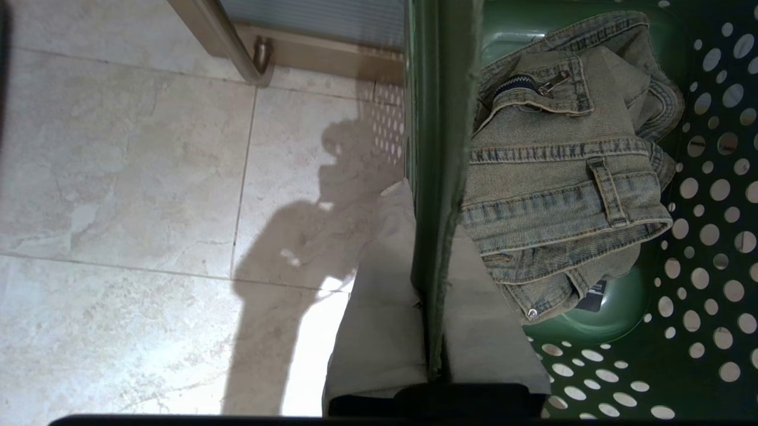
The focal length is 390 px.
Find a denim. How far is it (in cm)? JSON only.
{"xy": [572, 169], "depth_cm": 29.2}
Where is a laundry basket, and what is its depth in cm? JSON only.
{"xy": [672, 370], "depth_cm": 27.7}
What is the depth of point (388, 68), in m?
0.63
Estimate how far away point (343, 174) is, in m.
0.69
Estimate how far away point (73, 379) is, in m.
0.65
